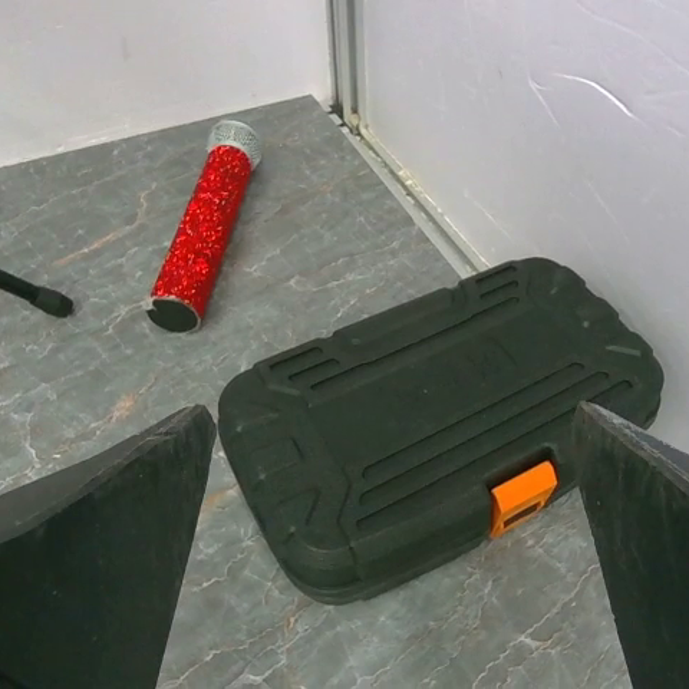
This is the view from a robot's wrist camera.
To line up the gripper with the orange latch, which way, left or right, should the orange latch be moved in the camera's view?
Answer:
left
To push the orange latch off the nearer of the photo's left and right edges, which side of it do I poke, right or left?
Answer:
left
